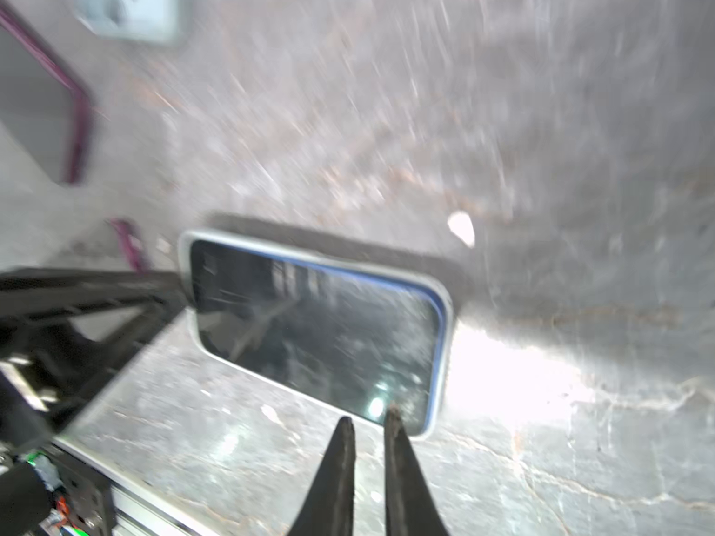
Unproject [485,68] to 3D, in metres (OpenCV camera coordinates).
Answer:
(0.048, -0.069, 0.112)

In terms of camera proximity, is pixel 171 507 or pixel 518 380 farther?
pixel 171 507

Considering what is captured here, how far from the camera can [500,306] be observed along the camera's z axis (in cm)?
12.8

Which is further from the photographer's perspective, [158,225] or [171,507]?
[171,507]

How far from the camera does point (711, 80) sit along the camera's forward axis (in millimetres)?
88

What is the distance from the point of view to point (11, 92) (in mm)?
241

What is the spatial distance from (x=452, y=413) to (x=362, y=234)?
0.089 m

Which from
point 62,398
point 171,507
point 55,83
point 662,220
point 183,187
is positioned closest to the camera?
point 662,220

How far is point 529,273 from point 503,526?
0.114 metres

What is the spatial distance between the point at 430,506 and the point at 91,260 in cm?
29.7

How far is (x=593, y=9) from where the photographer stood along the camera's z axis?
9.6 centimetres

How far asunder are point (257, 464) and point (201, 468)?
2.45 inches

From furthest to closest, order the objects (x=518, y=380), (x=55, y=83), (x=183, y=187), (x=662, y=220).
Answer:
1. (x=55, y=83)
2. (x=183, y=187)
3. (x=518, y=380)
4. (x=662, y=220)

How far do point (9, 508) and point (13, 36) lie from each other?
37.5cm

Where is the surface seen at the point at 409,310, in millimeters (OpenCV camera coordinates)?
(22, 16, 132)

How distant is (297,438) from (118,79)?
23.7cm

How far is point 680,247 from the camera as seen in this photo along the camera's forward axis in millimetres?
99

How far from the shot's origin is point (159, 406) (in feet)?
0.839

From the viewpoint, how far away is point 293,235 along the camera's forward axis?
0.166 metres

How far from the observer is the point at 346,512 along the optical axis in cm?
7.3

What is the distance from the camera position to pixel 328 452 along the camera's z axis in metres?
0.081

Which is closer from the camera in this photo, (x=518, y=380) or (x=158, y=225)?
(x=518, y=380)

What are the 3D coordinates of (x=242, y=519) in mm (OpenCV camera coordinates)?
(-83, 170, 239)
